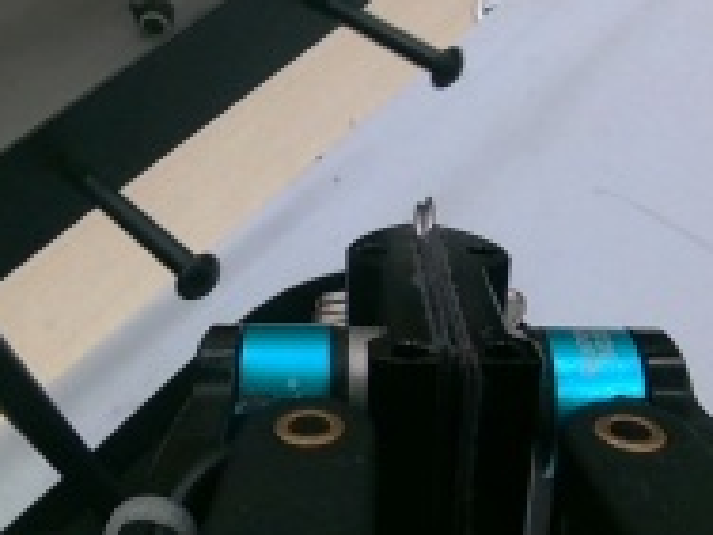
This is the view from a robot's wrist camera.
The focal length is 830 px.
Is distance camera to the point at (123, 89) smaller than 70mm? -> no
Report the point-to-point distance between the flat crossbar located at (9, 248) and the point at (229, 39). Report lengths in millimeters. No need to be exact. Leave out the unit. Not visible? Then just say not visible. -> 62
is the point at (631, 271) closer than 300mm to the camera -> no
